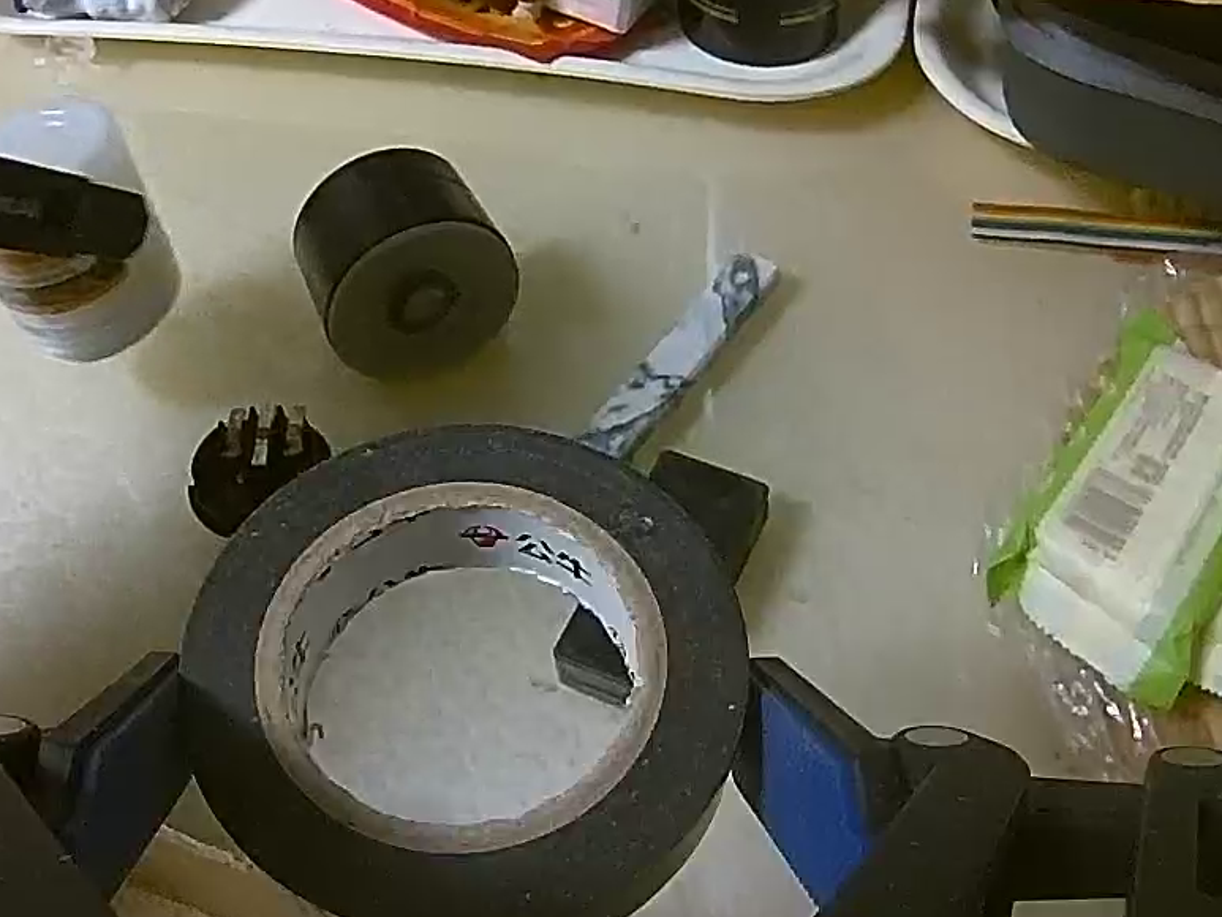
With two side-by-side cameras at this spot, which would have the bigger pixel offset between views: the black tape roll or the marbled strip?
the black tape roll
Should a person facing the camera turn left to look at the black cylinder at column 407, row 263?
no
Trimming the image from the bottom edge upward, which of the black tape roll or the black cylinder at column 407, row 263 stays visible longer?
the black cylinder
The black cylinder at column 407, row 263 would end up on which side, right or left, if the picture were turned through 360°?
left
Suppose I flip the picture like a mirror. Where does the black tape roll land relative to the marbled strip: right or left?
right
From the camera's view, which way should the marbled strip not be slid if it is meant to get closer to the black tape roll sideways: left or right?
right
